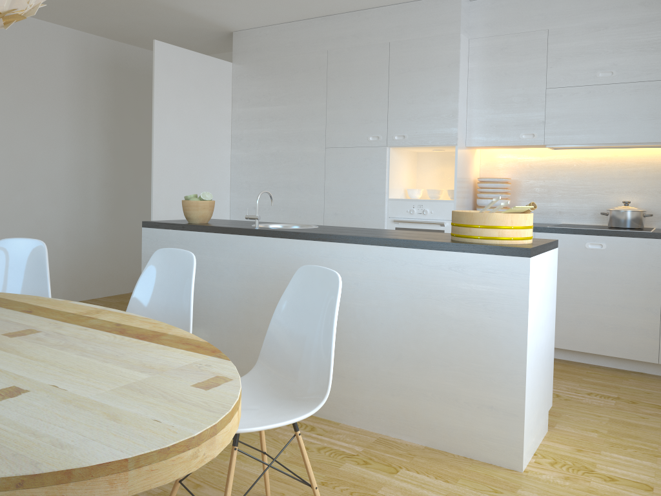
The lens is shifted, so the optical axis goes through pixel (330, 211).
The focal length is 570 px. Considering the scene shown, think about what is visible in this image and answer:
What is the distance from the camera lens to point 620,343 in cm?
382

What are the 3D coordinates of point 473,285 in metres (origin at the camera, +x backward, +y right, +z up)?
(-2.51, 0.63, -0.32)

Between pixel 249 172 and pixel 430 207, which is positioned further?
pixel 249 172

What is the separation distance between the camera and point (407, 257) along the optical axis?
2672 mm

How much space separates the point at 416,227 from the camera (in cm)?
461

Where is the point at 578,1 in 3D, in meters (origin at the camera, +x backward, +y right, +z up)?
(-4.11, 1.78, 1.51)

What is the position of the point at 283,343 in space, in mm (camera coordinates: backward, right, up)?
(-2070, -170, -476)

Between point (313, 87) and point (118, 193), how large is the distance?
8.30ft

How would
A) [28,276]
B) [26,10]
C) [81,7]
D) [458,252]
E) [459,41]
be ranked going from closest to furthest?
[26,10]
[458,252]
[28,276]
[459,41]
[81,7]

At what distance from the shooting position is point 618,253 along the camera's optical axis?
3819 millimetres

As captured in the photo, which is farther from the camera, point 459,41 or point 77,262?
point 77,262

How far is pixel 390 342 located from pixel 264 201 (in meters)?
2.91

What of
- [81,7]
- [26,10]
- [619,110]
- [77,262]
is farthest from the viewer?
[77,262]

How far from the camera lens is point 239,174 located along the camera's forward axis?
556 centimetres

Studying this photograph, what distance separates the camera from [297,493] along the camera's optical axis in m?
2.20

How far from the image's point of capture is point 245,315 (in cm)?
320

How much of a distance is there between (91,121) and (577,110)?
4.55 m

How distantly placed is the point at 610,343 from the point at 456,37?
2.47 m

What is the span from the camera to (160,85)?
190 inches

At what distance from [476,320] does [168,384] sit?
5.21 feet

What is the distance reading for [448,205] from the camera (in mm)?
4465

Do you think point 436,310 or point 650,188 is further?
point 650,188

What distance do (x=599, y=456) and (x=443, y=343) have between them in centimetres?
87
